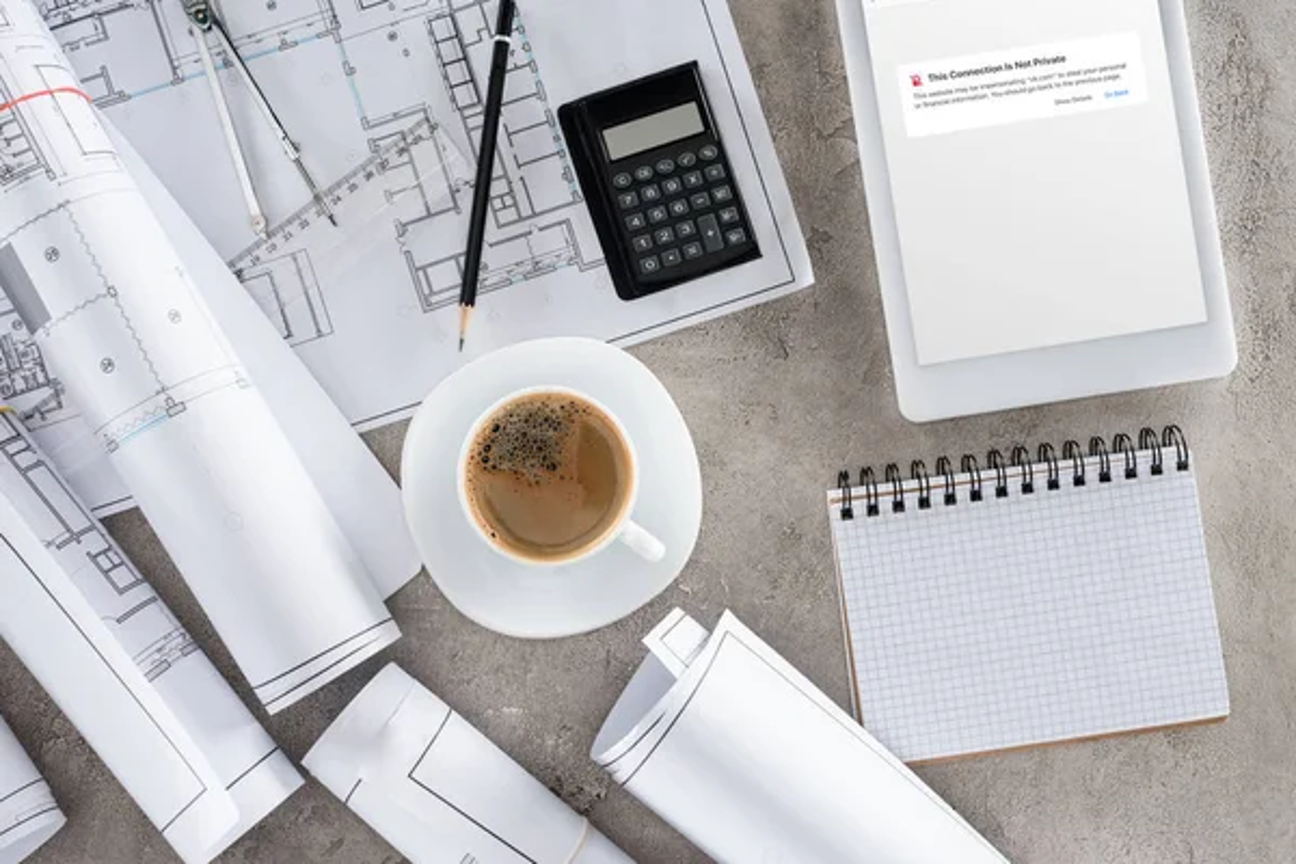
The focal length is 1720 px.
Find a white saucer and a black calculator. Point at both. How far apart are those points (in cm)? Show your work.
White saucer: pixel (571, 582), depth ≈ 89.6 cm
Black calculator: pixel (657, 182), depth ≈ 92.8 cm
Difference across the image ≈ 21.8 cm
Depth difference = 92.8 - 89.6 = 3.2 cm
Total distance = sqrt(difference across the image^2 + depth difference^2) = sqrt(21.8^2 + 3.2^2) = 22.0 cm
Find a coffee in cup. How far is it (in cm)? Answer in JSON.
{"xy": [547, 476], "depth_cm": 88.0}
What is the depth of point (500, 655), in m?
0.955
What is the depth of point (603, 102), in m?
0.926
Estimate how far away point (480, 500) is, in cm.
87.4
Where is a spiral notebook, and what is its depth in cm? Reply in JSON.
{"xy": [1027, 597], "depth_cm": 95.0}
